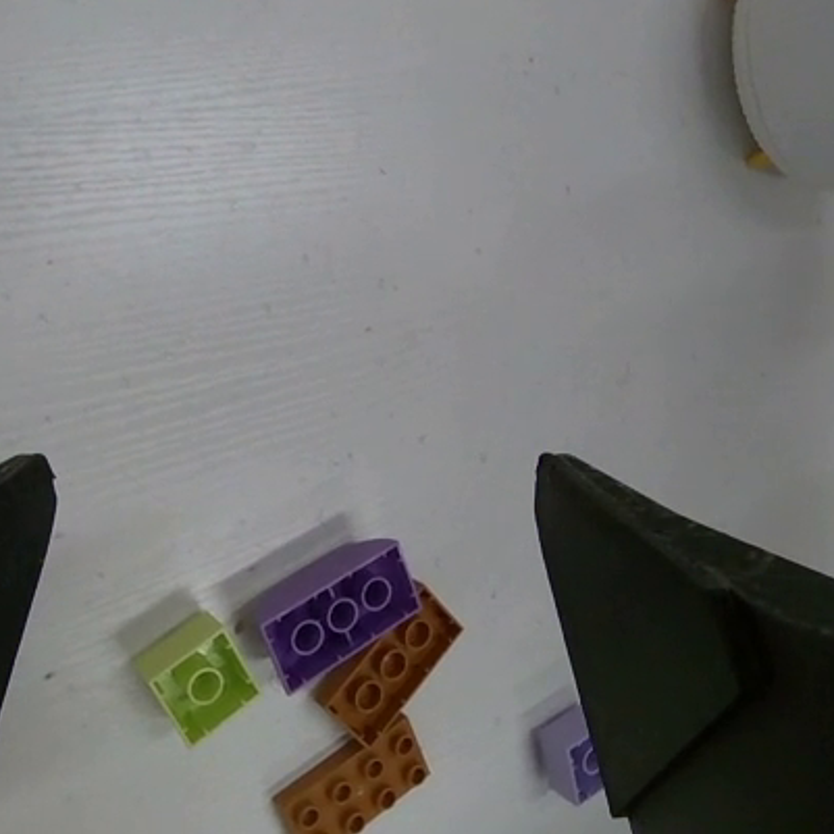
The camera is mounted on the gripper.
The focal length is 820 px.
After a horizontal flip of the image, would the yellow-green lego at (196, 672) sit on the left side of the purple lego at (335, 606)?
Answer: no
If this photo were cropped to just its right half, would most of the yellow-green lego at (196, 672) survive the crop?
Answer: no
